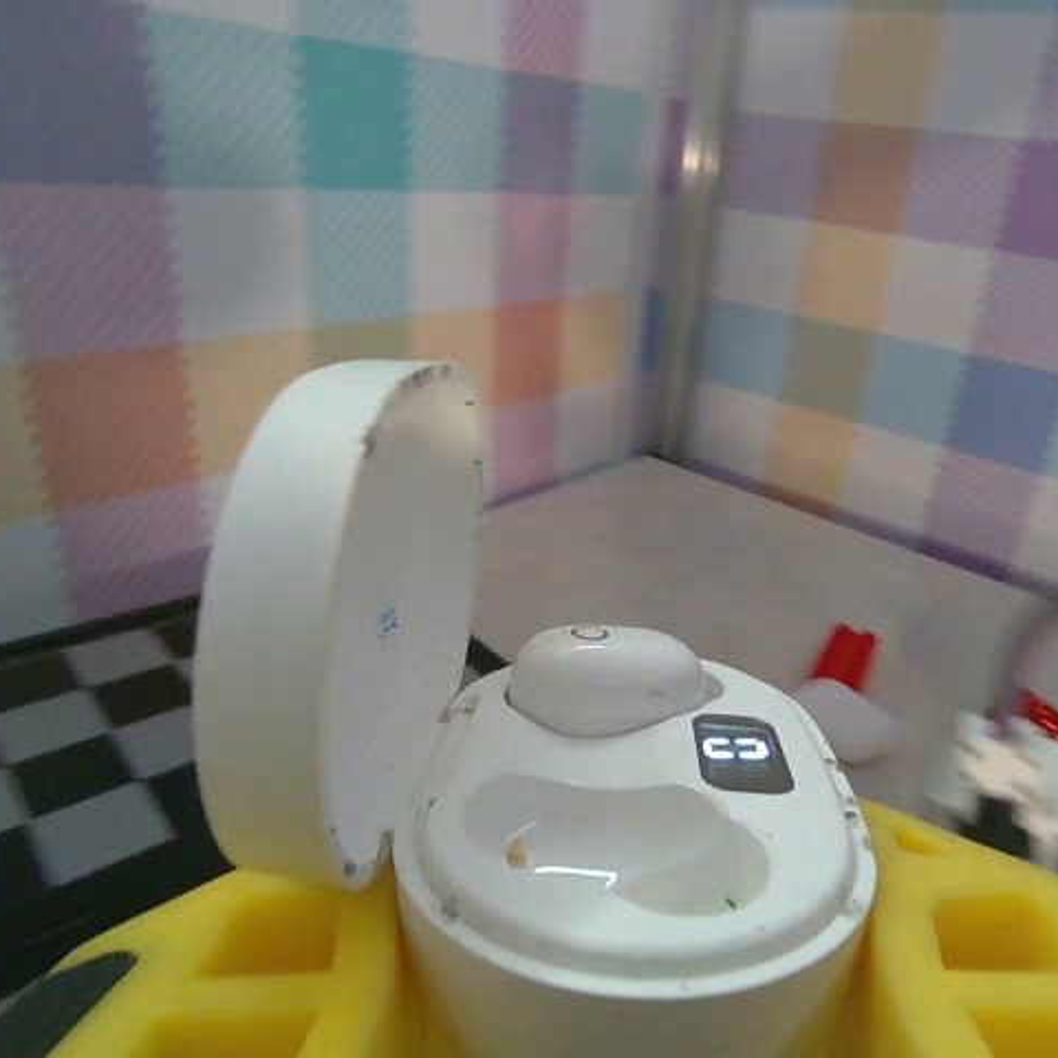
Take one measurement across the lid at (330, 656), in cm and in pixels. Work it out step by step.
True size ≈ 3.7 cm
Endpoints: (308, 878), (360, 363)
Apparent size = √((360 − 308)² + (878 − 363)²) = 518 px
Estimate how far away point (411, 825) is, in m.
0.07
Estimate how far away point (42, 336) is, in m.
0.46
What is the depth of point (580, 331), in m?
0.82
